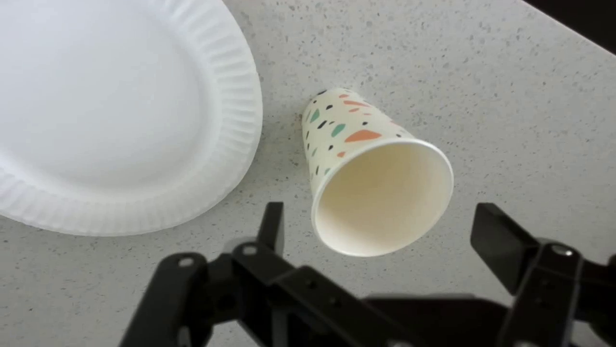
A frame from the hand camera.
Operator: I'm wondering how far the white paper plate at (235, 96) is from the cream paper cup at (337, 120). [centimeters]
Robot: About 7.4 cm.
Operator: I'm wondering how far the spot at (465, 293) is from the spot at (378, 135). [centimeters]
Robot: About 40.1 cm.
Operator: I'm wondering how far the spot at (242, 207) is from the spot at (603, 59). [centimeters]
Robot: About 34.5 cm.
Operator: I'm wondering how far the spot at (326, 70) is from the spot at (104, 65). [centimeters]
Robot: About 14.4 cm.
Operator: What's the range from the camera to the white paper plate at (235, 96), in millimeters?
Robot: It's roughly 241 mm from the lens.
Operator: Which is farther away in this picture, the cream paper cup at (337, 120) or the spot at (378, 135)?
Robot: That's the cream paper cup at (337, 120).
